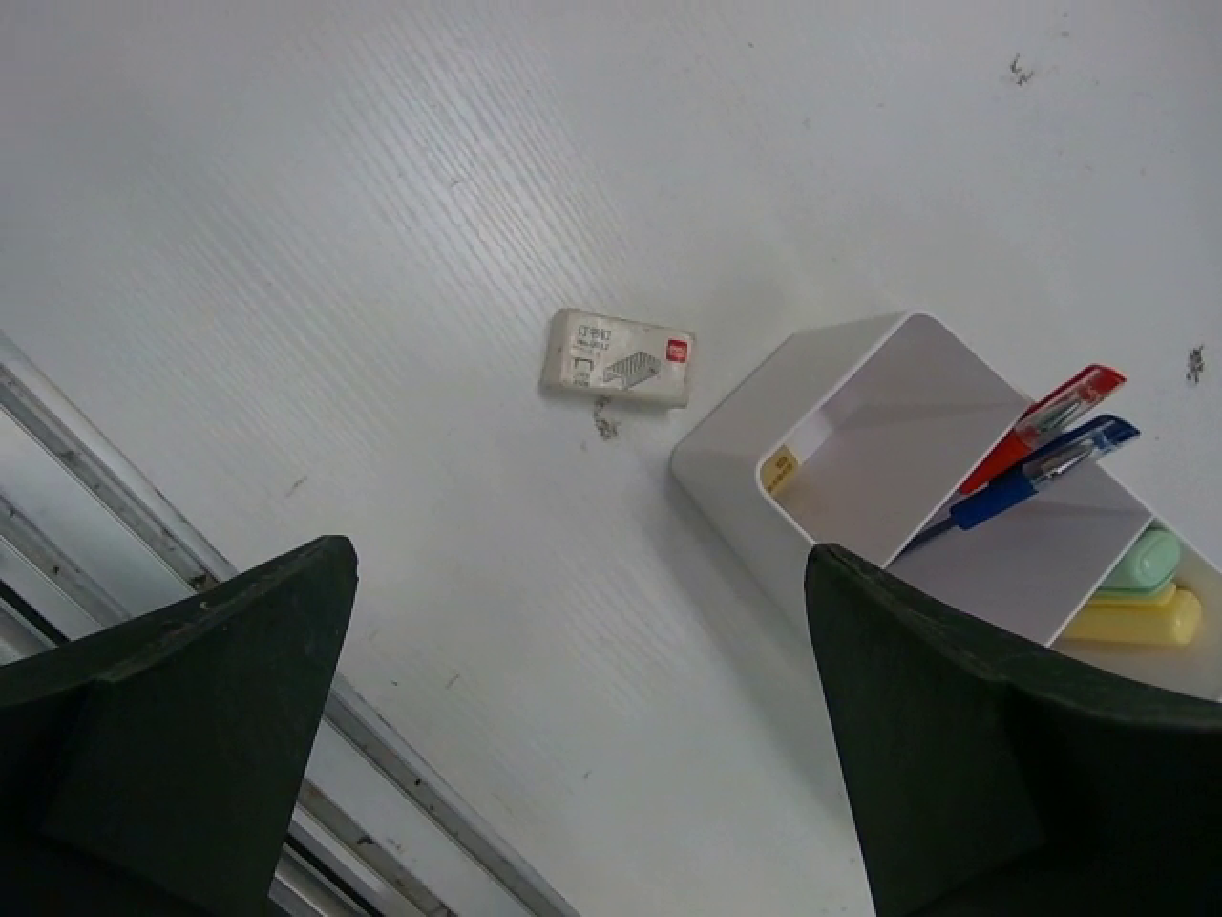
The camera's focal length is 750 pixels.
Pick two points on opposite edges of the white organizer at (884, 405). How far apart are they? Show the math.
Physical span ≈ 14.4 cm
Edges: (757, 370), (1055, 641)
Span in the image = sqrt((1055 - 757)^2 + (641 - 370)^2) = 403 px
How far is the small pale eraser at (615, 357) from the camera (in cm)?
29.4
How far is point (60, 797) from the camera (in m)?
0.070
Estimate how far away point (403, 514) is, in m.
0.275
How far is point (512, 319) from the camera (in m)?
0.282
